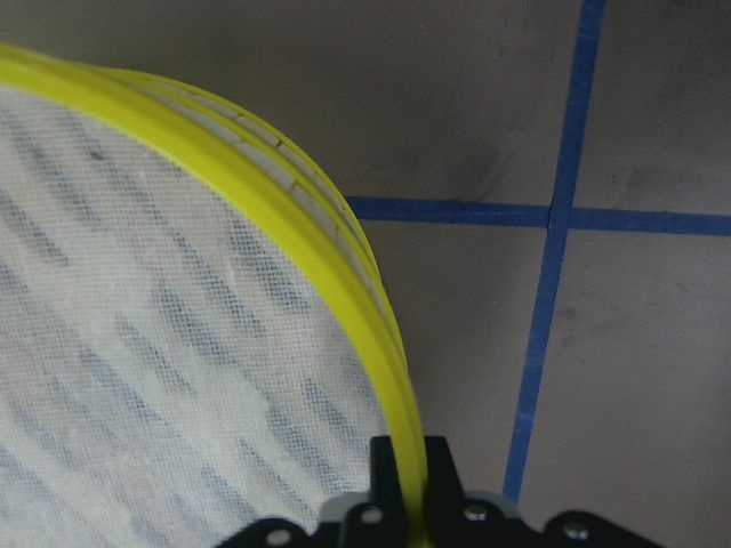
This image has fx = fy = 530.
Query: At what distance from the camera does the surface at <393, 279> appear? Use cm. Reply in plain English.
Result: The surface at <393, 279> lies at roughly 24.5 centimetres from the camera.
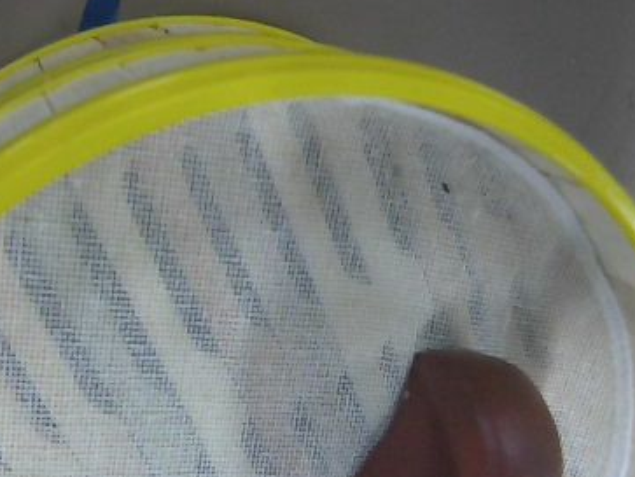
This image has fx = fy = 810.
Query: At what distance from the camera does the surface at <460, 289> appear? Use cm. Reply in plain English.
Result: The surface at <460, 289> lies at roughly 23.5 centimetres from the camera.
